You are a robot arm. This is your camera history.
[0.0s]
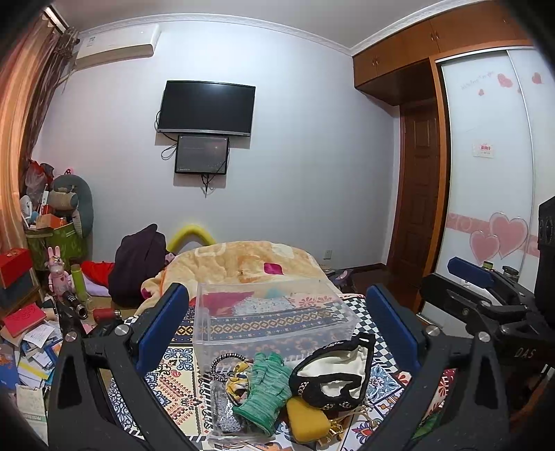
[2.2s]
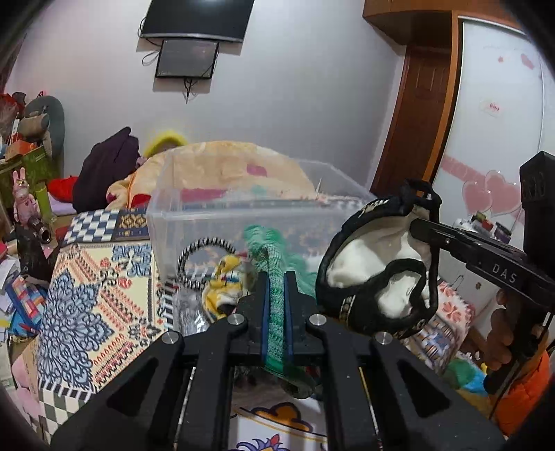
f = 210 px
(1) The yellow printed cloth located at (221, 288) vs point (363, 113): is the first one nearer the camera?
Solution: Yes.
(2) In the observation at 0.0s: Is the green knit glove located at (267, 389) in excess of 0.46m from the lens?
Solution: No.
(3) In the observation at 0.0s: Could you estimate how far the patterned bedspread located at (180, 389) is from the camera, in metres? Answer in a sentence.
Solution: The z-distance from the camera to the patterned bedspread located at (180, 389) is 0.210m.
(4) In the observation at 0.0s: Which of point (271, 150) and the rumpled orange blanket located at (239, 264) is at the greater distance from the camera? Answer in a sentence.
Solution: For point (271, 150) versus the rumpled orange blanket located at (239, 264), the deeper object is point (271, 150).
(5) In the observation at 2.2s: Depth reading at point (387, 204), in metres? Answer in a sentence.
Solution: Measured from the camera, point (387, 204) is 0.145m away.
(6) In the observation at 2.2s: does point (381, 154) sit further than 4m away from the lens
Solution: No.
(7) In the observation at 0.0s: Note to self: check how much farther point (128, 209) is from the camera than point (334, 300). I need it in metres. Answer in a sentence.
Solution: Taking point (334, 300) as the reference, point (128, 209) is farther away by 0.993m.
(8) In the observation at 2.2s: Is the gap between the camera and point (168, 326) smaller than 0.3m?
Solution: Yes.
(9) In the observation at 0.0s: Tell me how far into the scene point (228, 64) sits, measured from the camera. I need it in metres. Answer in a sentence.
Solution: Point (228, 64) appears at a camera distance of 1.391m.
